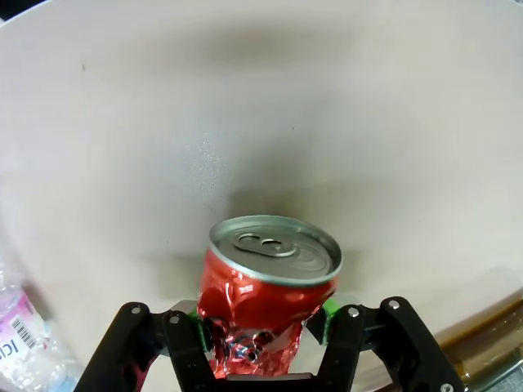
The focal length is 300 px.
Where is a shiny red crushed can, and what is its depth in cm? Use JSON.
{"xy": [271, 269], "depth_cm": 10.4}
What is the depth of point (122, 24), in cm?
11.3
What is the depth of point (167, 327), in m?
0.095
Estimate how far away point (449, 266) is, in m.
0.158
